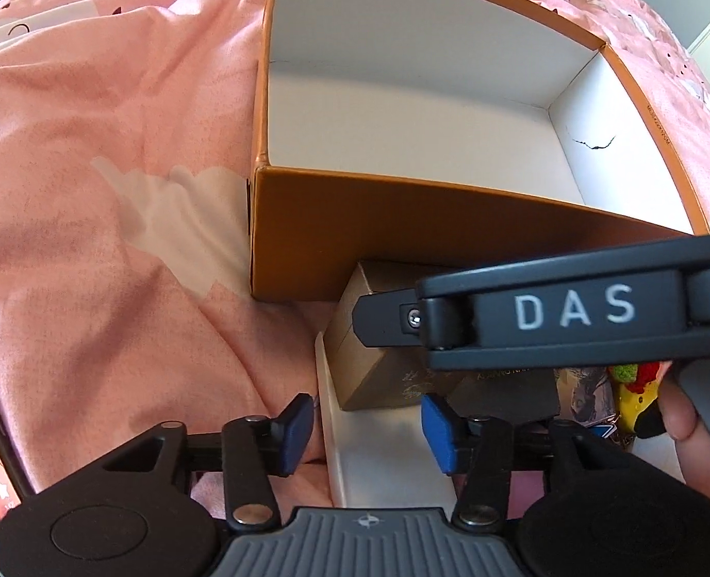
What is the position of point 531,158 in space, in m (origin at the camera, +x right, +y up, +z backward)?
(0.159, 0.120, -0.309)

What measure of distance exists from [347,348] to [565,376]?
0.151 m

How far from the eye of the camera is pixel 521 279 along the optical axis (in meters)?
0.076

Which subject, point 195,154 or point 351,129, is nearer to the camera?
point 195,154

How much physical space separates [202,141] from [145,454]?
0.208m

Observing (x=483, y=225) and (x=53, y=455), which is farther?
(x=483, y=225)

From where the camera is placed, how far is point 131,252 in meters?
0.147

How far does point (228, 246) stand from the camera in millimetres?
205

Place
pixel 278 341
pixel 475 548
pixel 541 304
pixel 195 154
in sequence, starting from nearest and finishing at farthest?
pixel 475 548 → pixel 541 304 → pixel 278 341 → pixel 195 154

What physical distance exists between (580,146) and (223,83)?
1.037 feet

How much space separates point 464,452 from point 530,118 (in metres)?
0.352

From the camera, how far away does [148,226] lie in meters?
0.200

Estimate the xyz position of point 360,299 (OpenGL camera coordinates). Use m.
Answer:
(0.002, -0.004, -0.134)

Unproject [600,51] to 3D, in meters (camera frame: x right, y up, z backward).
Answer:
(0.223, 0.225, -0.252)

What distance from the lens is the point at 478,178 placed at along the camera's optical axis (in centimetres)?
28.3

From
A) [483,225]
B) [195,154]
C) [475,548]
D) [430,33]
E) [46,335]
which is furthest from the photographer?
[430,33]

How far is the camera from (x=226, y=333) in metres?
0.183

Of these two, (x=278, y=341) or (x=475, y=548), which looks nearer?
(x=475, y=548)

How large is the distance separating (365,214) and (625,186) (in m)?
0.266

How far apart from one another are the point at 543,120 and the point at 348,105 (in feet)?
0.684

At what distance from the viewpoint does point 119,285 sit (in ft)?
0.441

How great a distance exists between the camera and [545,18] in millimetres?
236

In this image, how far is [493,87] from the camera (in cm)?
31.9
